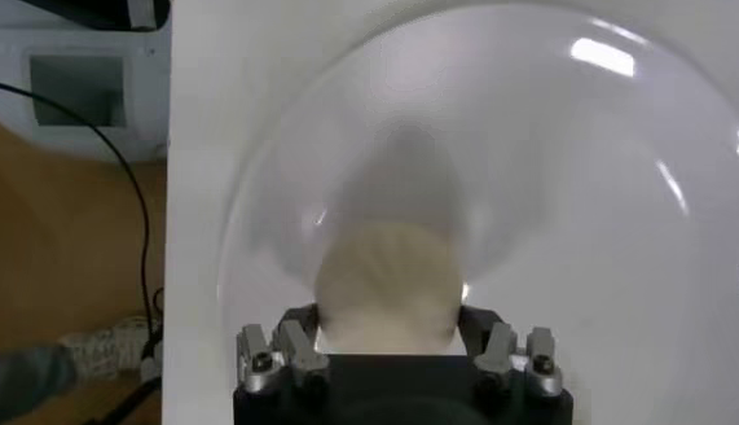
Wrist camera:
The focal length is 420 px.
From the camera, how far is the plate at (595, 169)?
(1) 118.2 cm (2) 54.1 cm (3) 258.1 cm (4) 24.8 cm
4
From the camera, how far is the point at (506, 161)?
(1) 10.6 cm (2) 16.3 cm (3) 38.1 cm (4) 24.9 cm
4
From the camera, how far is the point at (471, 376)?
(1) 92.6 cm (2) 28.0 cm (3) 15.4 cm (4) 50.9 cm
3
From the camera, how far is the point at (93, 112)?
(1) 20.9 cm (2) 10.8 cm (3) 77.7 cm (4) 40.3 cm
3
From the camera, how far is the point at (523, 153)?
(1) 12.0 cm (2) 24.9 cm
2
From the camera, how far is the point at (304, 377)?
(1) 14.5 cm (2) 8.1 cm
1
